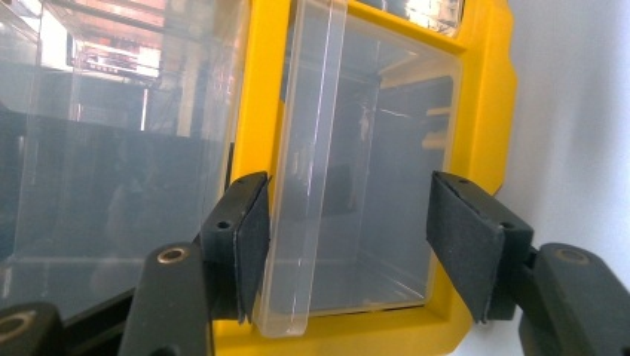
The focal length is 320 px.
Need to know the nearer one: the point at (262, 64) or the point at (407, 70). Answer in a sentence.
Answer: The point at (262, 64) is in front.
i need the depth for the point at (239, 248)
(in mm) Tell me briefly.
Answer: About 67 millimetres from the camera.
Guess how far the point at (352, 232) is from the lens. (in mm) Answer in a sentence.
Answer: It's about 130 millimetres away.
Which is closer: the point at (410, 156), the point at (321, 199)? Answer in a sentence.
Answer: The point at (321, 199) is in front.
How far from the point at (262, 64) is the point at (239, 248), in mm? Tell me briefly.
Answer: Estimated: 64 millimetres.
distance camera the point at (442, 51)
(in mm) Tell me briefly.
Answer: Close to 138 millimetres.
